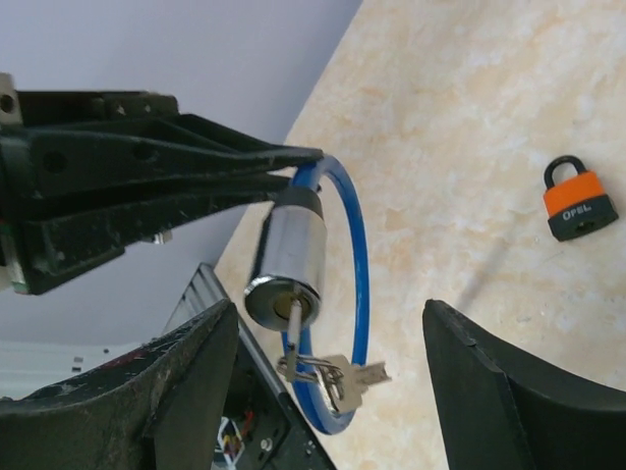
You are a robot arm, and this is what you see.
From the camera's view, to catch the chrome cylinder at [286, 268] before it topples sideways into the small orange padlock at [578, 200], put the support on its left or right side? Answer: Right.
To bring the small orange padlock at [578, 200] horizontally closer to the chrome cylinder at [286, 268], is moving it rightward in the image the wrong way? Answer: Yes.
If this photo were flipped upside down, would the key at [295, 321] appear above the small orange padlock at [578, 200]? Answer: Yes.
